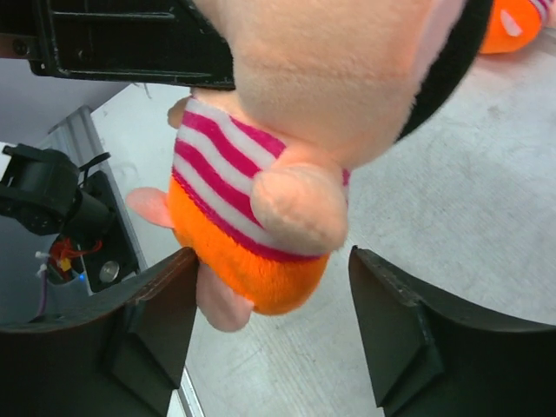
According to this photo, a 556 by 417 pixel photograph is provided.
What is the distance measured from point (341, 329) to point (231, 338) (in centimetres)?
11.6

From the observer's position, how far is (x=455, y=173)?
1.181ft

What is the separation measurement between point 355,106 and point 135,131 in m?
0.55

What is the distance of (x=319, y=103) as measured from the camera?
9.3cm

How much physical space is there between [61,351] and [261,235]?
0.07 meters

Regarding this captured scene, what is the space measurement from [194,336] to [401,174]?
0.29 meters

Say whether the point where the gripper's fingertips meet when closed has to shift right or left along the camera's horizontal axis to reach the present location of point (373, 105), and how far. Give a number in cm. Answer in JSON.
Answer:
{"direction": "right", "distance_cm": 2.9}

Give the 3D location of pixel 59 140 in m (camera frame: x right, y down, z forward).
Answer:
(-0.401, -0.124, 0.627)

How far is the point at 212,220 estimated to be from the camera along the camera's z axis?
0.13m

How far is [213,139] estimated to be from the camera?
12.5 centimetres

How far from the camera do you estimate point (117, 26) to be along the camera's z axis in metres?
0.14

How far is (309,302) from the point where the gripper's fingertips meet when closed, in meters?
0.22

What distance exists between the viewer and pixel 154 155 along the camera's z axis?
526mm

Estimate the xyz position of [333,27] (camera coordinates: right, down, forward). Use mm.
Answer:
(13, -42, 79)

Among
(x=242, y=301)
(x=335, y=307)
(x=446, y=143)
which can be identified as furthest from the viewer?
(x=446, y=143)

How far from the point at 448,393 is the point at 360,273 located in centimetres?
6.6

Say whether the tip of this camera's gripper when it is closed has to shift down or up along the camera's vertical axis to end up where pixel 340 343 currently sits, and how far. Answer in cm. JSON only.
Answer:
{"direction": "down", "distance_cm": 11.1}

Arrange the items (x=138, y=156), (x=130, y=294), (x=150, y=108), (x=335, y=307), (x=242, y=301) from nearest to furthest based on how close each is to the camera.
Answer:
(x=130, y=294) < (x=242, y=301) < (x=335, y=307) < (x=138, y=156) < (x=150, y=108)

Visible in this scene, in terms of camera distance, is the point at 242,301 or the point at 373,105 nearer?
the point at 373,105

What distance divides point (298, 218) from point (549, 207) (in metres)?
0.34

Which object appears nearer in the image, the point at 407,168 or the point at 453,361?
the point at 453,361

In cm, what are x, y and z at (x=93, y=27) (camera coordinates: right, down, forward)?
(-7.5, -7.4, 13.9)

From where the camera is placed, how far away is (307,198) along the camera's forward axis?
94 millimetres

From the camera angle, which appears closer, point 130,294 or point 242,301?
point 130,294

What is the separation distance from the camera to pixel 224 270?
0.428ft

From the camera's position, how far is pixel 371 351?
114 millimetres

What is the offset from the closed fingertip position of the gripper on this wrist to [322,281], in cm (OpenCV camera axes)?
(5.1, 5.9, 20.6)
